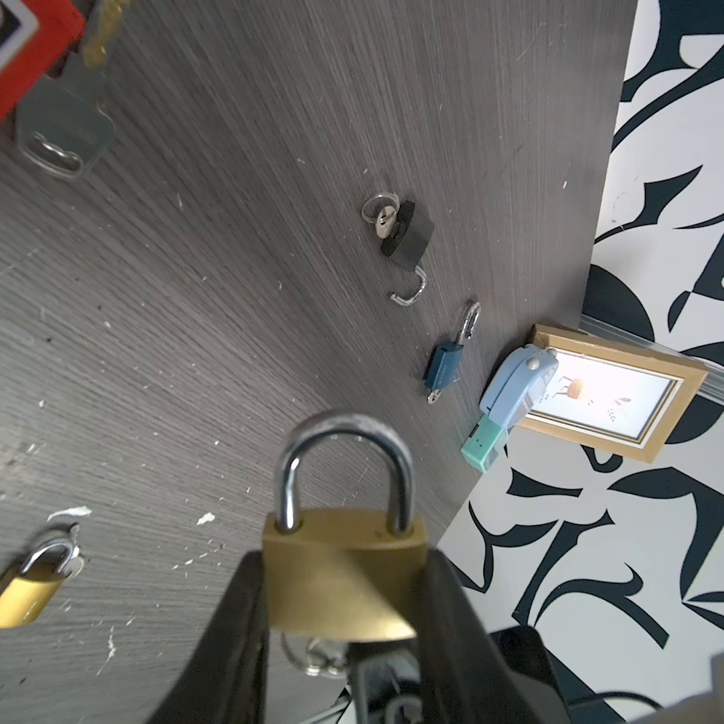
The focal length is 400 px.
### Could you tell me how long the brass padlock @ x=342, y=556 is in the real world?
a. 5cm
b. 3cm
a. 5cm

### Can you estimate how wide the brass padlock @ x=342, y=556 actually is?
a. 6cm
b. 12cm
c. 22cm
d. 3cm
d. 3cm

